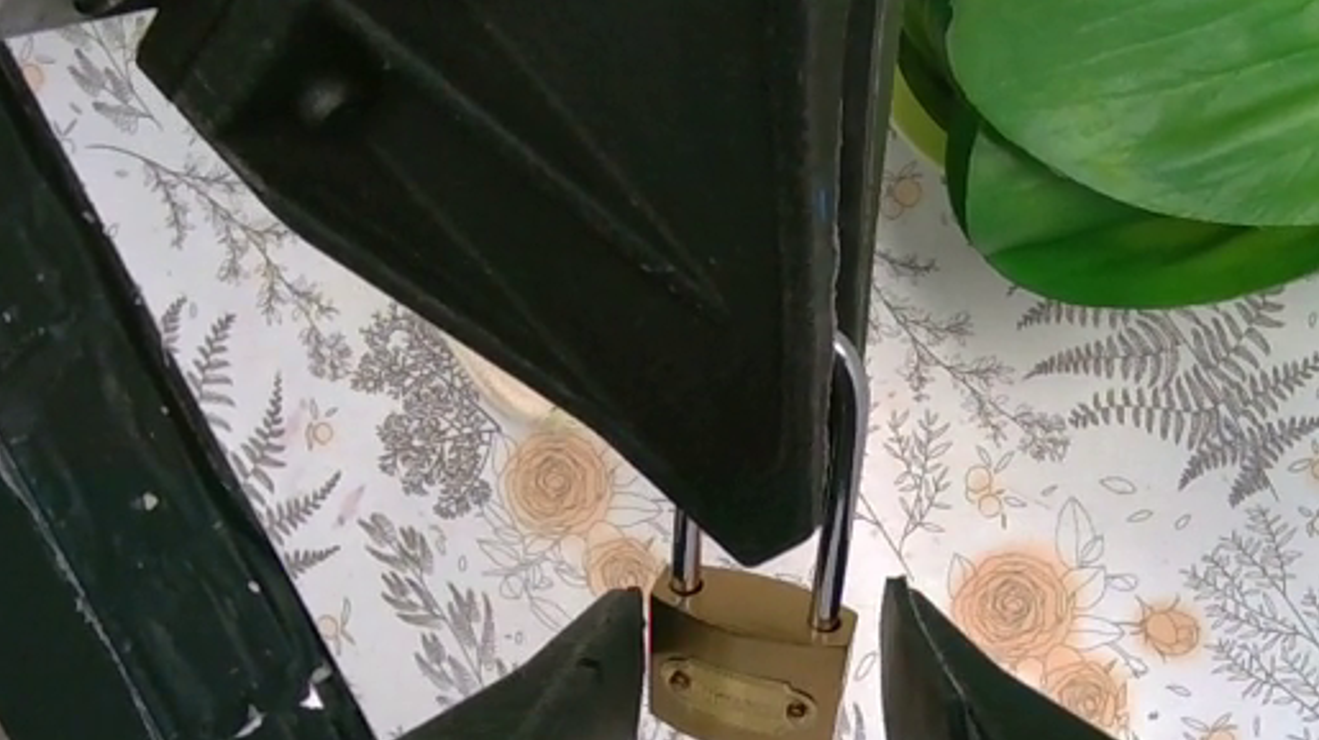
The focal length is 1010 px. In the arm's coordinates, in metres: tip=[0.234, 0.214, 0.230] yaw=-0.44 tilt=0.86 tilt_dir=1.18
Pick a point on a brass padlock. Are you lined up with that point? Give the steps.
Brass padlock: at (751, 649)
Spot straight below the gripper: (762, 609)
Error right in the picture: about -0.001 m
Error up in the picture: about -0.004 m
Picture right, in the arm's axes = (cos(yaw), sin(yaw)) = (cos(-0.44), sin(-0.44)) = (0.905, -0.426)
Picture up, in the arm's axes = (-sin(yaw), cos(yaw)) = (0.426, 0.905)
Move = error right * picture right + error up * picture up = -0.001 * (0.905, -0.426) + (-0.004) * (0.426, 0.905) = (-0.003, -0.003) m
Target = tip + move = (0.234, 0.214) + (-0.003, -0.003) = (0.231, 0.211) m
Distance to move = sqrt((-0.003)^2 + (-0.003)^2) = 0.004 m
Lined up (within 0.02 m)? 0.004 < 0.02, so yes
